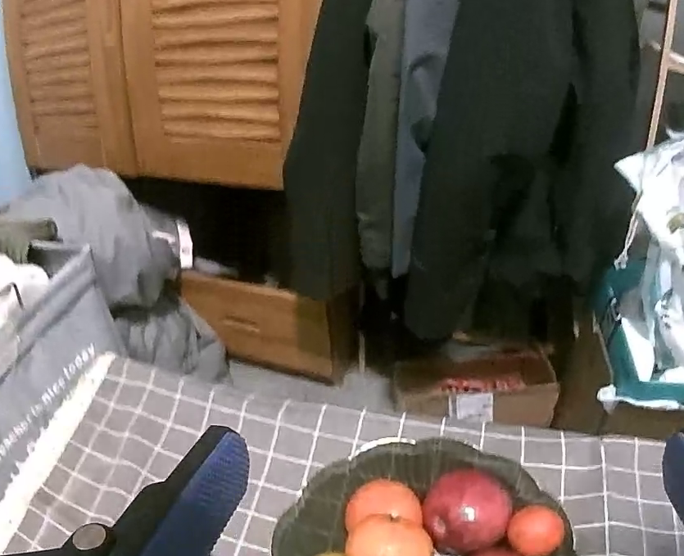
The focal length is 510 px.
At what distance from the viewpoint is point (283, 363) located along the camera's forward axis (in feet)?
3.340

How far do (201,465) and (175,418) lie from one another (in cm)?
45.2

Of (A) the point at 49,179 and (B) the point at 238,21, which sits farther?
(A) the point at 49,179

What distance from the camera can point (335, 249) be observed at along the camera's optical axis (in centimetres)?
71.0

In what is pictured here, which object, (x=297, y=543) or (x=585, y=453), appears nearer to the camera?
(x=297, y=543)

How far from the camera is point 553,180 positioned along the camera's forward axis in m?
0.650

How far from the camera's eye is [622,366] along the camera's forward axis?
0.577 m

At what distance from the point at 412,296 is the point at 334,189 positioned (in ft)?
0.580

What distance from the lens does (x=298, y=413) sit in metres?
0.498

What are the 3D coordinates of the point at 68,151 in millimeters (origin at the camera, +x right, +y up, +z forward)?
(-587, 258, 922)

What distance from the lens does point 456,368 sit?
897mm

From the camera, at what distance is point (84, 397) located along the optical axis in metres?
0.517

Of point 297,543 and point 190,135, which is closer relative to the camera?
point 297,543

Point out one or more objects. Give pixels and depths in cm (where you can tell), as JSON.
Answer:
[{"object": "table stand coats", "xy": [482, 74], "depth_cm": 52.0}, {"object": "grey laundry bag", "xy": [23, 379]}, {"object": "cardboard box", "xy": [477, 387]}]

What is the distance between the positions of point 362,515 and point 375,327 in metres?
0.615

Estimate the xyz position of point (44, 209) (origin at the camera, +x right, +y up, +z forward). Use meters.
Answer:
(-0.507, 0.112, 0.733)

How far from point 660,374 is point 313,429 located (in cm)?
49.5

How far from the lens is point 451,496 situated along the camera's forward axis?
0.358 m
